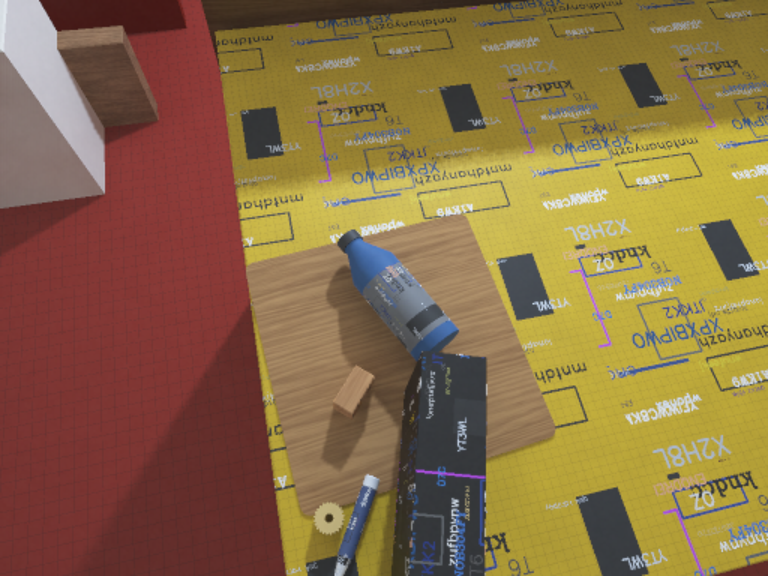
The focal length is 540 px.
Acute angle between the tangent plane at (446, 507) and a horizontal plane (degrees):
0
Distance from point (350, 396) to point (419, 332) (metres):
0.104
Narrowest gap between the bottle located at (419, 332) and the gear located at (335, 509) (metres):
0.173
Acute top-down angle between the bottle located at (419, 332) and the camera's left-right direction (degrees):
52
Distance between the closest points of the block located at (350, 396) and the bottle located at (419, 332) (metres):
0.049
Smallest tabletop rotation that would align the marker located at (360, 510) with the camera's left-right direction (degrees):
70
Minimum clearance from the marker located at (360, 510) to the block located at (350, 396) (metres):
0.062
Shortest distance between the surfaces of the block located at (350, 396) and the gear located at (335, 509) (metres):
0.090
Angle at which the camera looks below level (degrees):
66
